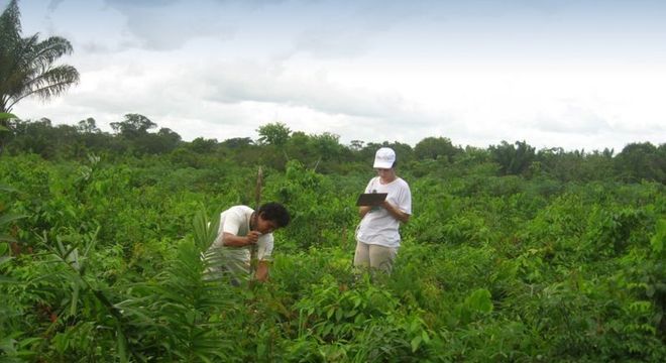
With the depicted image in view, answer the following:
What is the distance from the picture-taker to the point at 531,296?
415cm

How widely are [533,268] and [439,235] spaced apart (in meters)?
2.67

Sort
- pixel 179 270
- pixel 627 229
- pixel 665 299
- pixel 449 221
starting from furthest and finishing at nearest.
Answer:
1. pixel 449 221
2. pixel 627 229
3. pixel 665 299
4. pixel 179 270

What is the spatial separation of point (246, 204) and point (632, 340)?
846 cm

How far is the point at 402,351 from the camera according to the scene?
388cm

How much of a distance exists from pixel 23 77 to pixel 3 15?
7.61 ft

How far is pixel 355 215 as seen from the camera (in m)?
10.3

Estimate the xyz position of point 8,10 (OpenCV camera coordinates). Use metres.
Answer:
(-10.73, -5.66, 22.86)

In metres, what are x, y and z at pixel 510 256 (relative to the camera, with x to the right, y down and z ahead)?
(2.08, 0.88, 8.12)

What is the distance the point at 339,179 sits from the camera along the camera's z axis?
1750cm

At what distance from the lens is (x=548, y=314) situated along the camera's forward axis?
3.74 meters

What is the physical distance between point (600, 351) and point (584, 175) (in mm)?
16082

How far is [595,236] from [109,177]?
19.6 feet

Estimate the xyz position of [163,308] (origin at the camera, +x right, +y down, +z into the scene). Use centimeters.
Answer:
(-75, 56, 305)

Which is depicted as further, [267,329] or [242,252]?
[242,252]

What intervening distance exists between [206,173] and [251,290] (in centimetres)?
1214

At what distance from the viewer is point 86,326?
2.95 meters

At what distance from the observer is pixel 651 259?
4992 mm

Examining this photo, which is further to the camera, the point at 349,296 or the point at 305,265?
the point at 305,265

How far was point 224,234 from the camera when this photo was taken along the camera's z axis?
198 inches

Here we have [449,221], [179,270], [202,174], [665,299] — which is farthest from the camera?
[202,174]

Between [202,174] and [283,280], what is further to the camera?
[202,174]

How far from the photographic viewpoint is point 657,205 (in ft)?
33.4
